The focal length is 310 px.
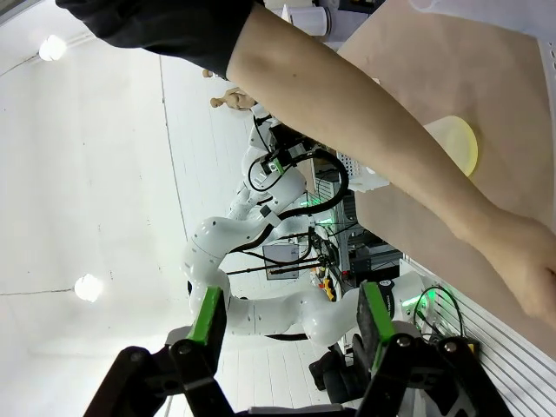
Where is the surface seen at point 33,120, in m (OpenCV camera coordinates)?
(-3.795, -1.440, 3.628)

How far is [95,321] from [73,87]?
357.4cm

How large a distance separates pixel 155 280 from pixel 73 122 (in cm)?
267.7

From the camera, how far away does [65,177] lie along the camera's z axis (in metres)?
3.908

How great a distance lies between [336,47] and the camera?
1677 mm

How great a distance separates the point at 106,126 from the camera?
3914 millimetres

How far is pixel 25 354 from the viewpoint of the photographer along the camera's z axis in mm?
3051

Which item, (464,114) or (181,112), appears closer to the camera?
(464,114)

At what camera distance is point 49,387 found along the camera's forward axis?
8.464 ft

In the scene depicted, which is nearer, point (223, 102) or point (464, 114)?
point (464, 114)

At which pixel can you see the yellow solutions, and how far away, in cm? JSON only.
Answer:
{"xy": [456, 143], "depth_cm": 46.4}

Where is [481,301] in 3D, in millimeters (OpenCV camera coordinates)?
(338, 146, 438)

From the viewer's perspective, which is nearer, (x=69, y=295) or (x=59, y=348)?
(x=59, y=348)

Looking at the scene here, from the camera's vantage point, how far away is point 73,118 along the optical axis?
3.795 metres

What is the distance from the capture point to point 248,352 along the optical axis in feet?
11.984

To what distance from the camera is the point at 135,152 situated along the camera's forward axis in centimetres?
404.9

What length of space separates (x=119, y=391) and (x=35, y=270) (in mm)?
5089

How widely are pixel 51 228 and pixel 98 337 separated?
1804 millimetres
